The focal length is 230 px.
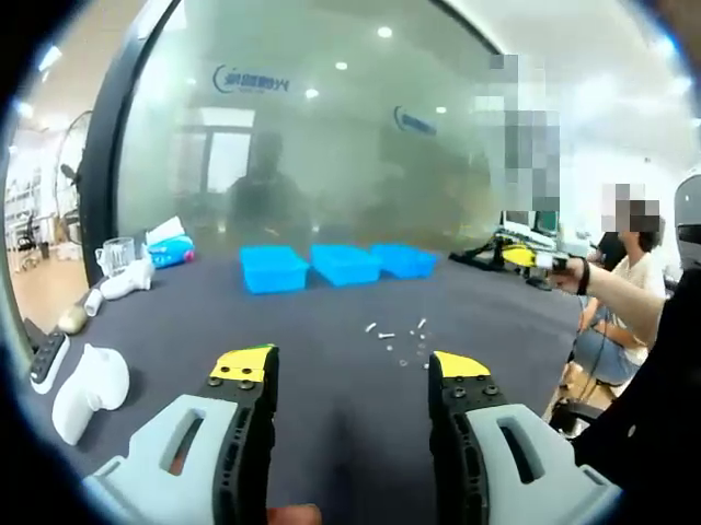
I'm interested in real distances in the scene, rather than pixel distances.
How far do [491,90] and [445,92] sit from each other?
1.702ft

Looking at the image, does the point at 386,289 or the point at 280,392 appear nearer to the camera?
the point at 280,392

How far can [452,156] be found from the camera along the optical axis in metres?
0.942

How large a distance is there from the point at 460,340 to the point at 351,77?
825mm

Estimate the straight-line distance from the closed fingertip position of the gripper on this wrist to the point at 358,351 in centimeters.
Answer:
16.4

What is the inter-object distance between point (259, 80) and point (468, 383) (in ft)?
2.568

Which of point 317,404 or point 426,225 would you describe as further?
point 426,225

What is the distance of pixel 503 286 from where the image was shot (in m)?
0.572

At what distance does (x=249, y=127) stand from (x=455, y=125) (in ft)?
2.916

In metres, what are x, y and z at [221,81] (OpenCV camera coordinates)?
(-0.391, -0.503, 0.441)

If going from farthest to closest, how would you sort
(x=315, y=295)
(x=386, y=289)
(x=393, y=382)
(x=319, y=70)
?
(x=319, y=70), (x=386, y=289), (x=315, y=295), (x=393, y=382)

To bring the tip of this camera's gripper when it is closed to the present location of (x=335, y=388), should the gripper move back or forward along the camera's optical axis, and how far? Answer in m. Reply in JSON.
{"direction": "forward", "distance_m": 0.081}

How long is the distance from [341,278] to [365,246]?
36.7 cm

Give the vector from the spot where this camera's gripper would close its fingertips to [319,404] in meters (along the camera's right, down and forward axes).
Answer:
(-0.033, 0.088, 0.058)

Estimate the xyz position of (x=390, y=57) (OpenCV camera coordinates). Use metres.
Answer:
(0.131, -0.783, 0.662)

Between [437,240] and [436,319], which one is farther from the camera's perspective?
[437,240]

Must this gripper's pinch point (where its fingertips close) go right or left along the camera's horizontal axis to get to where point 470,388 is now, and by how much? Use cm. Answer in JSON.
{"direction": "right", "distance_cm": 4.5}

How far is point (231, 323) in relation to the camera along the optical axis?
289 mm

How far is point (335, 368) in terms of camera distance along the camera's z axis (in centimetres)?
23.8

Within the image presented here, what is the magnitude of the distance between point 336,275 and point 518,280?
2.009 feet

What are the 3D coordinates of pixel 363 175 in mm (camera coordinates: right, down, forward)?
(20, -271, 756)

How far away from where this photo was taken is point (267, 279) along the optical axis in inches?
15.60

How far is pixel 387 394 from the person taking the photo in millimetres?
202

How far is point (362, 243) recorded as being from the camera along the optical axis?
0.824m

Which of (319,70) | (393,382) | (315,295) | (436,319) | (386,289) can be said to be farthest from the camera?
(319,70)

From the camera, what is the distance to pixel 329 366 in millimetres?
238

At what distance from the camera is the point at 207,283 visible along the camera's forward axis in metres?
0.403
